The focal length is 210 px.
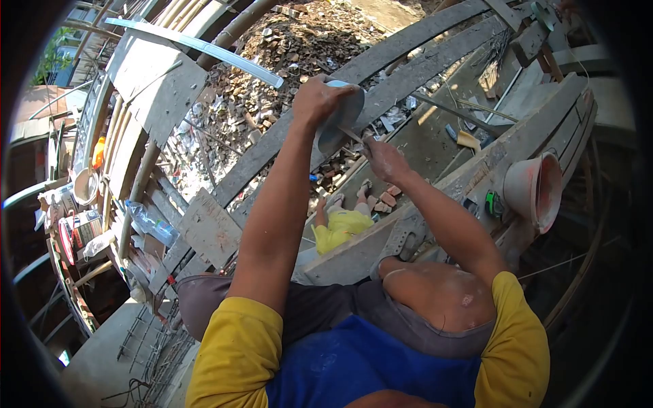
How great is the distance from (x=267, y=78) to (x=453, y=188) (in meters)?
0.606

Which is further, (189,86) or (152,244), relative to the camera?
(152,244)

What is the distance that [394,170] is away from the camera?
417 mm

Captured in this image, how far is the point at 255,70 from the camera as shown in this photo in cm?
47.4

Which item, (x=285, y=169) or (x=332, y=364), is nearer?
(x=332, y=364)

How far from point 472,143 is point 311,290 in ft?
8.242

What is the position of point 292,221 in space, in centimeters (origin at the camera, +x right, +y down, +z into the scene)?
(-4.6, 2.3, 27.9)

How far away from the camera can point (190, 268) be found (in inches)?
26.31

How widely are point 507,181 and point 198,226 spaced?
40.12 inches

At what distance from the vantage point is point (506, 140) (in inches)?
18.50

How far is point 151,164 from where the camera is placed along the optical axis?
0.635 m

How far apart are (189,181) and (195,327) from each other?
332.8cm

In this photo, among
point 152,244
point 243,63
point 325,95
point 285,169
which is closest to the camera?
point 285,169

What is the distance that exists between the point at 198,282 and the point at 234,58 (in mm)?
586

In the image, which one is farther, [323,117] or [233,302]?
[323,117]

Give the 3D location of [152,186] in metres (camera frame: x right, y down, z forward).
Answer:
(-0.794, -0.084, 0.702)

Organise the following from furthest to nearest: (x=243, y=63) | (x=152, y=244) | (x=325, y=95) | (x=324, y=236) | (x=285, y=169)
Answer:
1. (x=324, y=236)
2. (x=152, y=244)
3. (x=243, y=63)
4. (x=325, y=95)
5. (x=285, y=169)

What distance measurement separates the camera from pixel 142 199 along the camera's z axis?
0.698 meters

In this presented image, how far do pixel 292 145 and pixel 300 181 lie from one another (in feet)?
0.183

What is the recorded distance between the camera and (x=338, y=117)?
0.484 metres

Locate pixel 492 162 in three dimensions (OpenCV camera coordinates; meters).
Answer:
(0.508, -0.129, 0.485)

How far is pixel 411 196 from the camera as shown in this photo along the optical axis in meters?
0.385

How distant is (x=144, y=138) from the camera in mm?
594
